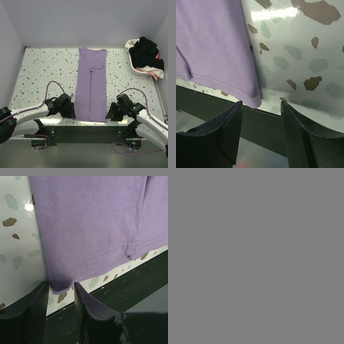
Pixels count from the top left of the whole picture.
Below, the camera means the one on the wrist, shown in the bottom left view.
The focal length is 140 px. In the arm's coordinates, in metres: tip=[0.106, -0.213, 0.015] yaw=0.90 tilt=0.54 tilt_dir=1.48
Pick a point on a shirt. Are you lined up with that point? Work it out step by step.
Shirt: at (94, 221)
Going straight down, the gripper lands at: (60, 283)
Error right in the picture ≈ 0.041 m
Error up in the picture ≈ 0.061 m
Picture right, in the arm's axes = (cos(yaw), sin(yaw)) = (cos(0.90), sin(0.90)) = (0.622, 0.783)
Picture up, in the arm's axes = (-sin(yaw), cos(yaw)) = (-0.783, 0.622)
Move = error right * picture right + error up * picture up = 0.041 * (0.622, 0.783) + 0.061 * (-0.783, 0.622) = (-0.022, 0.070) m
New position = tip + move = (0.106, -0.213) + (-0.022, 0.070) = (0.084, -0.143) m
Distance to move = sqrt((-0.022)^2 + 0.070^2) = 0.073 m
Lined up (within 0.02 m)? 0.073 >= 0.02, so no
